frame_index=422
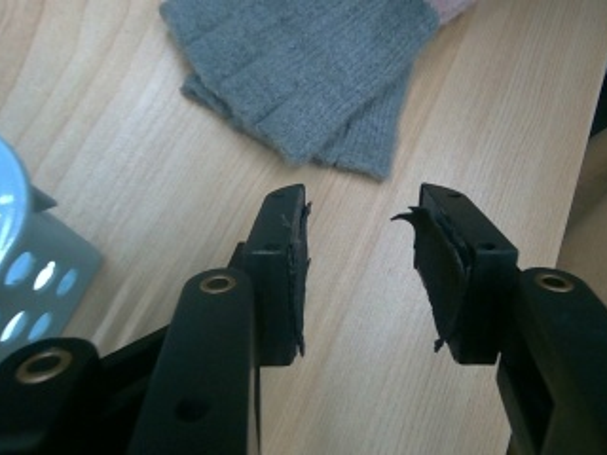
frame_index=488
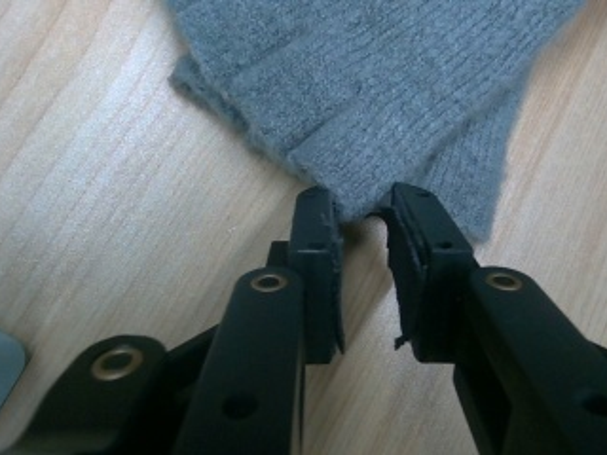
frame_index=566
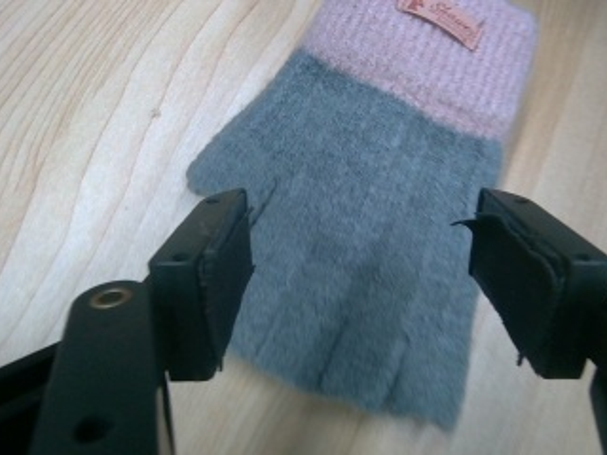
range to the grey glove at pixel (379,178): 16.0cm
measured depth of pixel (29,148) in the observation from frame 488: 10.9cm
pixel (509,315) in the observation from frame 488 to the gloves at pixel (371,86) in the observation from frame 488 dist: 6.7cm
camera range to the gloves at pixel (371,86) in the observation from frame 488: 10.4cm
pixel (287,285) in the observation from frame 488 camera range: 7.2cm
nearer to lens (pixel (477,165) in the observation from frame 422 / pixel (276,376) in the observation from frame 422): pixel (276,376) in the observation from frame 422
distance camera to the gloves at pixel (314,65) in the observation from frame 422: 18.6cm
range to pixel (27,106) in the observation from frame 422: 17.2cm
